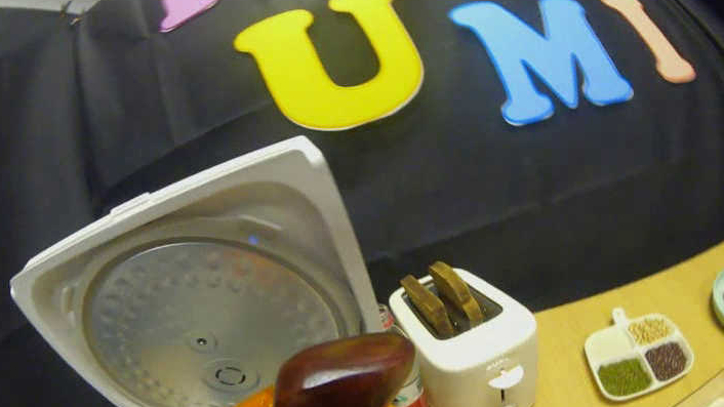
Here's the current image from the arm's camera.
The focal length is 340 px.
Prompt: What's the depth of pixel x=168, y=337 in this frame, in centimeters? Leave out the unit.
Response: 16.1

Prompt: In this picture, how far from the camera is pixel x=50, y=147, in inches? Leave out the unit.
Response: 20.2

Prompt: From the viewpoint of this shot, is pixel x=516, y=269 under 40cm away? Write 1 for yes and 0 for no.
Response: 0

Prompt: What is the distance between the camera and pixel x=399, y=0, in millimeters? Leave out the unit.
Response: 520

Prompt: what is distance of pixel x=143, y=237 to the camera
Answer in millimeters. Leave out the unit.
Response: 141

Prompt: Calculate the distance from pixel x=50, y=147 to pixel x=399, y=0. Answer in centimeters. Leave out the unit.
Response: 85.1

